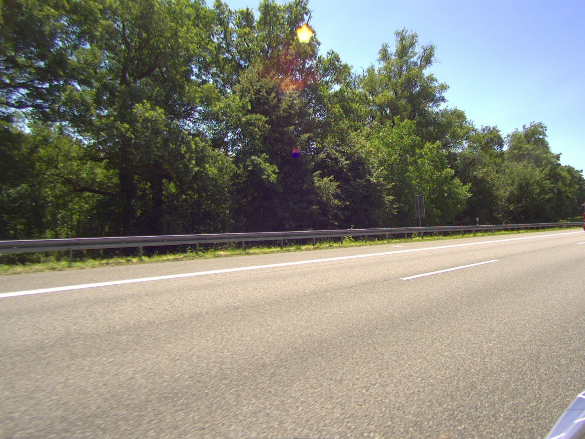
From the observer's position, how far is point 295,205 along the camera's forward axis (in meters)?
23.6

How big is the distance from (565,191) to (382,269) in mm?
62503

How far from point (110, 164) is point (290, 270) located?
1751cm

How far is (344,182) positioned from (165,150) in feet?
62.2

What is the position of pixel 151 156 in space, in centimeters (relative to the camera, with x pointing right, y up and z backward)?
(-729, 316, -1893)

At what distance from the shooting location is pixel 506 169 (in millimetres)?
54850

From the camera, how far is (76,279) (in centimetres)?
840

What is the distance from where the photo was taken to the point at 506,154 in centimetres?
6474

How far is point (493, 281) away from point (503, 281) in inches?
7.8

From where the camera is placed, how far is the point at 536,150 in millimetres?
58307

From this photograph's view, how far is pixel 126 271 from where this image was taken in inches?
372

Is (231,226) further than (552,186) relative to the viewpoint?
No

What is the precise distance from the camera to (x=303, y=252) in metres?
14.3

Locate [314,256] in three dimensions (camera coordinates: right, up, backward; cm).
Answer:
(80, -128, -1284)

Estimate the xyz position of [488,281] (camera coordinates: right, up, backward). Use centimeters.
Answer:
(446, -134, -819)

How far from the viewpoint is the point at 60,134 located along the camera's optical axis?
26.6 metres

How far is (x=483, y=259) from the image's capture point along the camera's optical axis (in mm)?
11988

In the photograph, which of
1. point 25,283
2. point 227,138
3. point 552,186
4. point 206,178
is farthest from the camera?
point 552,186

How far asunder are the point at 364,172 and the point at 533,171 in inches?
1491

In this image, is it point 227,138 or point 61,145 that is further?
point 61,145

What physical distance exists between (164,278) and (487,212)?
145 ft

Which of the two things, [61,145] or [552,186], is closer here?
[61,145]

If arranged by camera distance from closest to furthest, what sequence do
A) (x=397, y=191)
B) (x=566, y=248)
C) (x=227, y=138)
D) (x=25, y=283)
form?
(x=25, y=283) < (x=566, y=248) < (x=227, y=138) < (x=397, y=191)
